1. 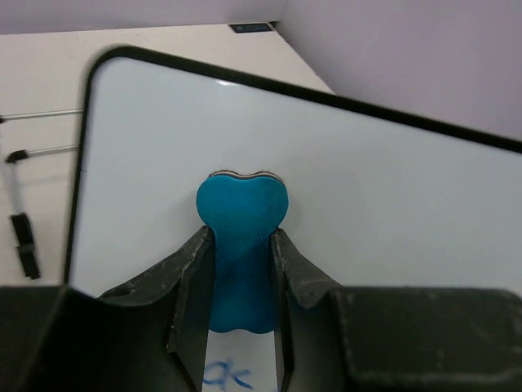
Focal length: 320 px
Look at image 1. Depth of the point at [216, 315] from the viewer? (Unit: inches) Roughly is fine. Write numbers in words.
five inches
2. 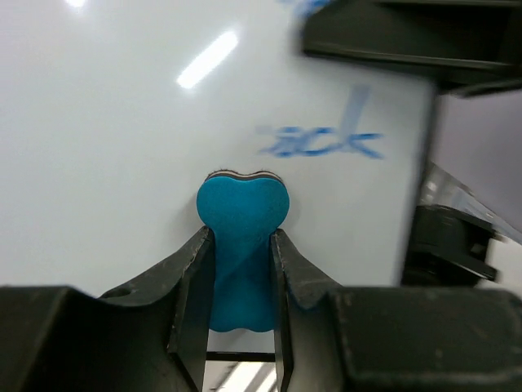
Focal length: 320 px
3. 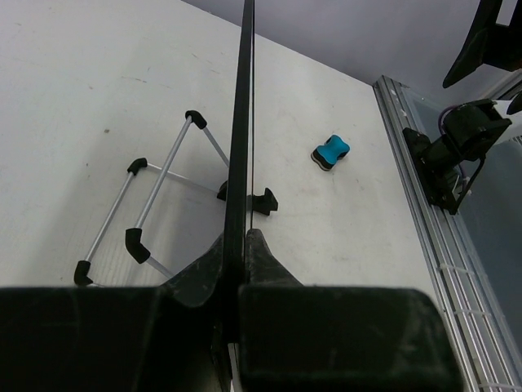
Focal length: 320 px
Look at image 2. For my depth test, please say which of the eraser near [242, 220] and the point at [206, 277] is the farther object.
the eraser near [242, 220]
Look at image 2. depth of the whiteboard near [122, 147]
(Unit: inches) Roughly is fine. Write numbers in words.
six inches
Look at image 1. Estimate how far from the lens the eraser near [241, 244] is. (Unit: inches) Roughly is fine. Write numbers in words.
five inches
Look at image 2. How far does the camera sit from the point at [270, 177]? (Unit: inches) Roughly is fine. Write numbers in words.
five inches
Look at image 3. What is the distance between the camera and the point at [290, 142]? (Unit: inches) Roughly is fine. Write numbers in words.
twenty inches
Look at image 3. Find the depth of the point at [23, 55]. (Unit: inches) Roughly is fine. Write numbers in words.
fifteen inches
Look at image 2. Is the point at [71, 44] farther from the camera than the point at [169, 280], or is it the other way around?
the point at [71, 44]
